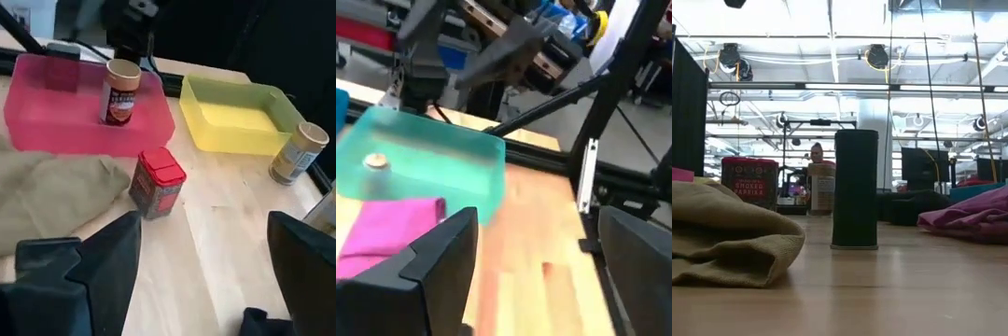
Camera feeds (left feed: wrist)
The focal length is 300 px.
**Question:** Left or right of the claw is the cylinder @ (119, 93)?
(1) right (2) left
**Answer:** 2

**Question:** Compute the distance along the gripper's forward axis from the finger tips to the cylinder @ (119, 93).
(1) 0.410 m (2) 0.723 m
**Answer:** 1

